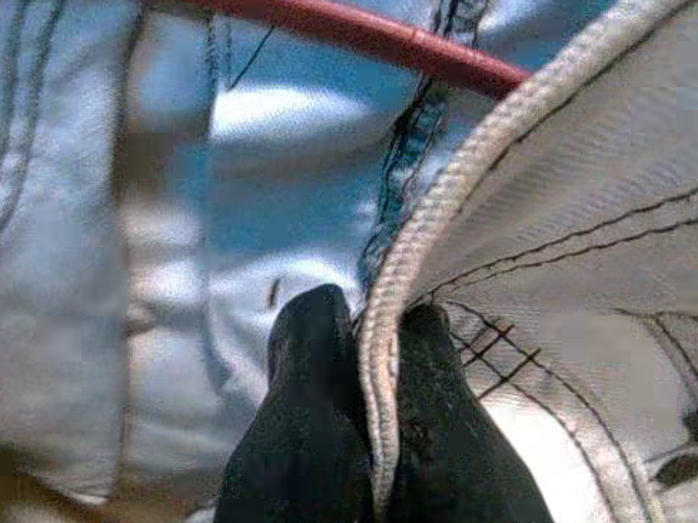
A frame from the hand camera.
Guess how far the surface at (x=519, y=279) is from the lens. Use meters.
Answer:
0.095 m
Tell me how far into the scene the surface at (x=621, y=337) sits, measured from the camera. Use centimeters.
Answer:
10.5 cm
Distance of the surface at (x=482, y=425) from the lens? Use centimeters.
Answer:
6.3 cm
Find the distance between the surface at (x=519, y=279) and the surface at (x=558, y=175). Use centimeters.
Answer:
2.9 cm
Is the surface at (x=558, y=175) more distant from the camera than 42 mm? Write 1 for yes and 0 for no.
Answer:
1
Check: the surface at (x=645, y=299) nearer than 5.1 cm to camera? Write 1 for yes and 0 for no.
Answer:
0
